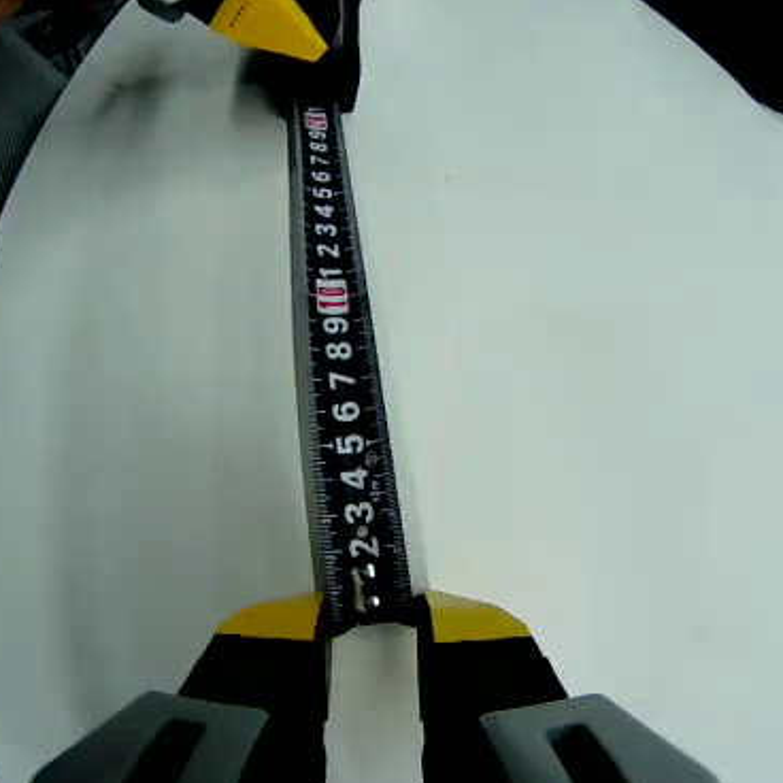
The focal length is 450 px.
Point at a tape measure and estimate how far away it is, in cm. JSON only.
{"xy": [345, 432], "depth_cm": 12.8}
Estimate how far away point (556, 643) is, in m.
0.118
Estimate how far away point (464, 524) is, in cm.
13.2
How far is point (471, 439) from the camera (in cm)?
14.2
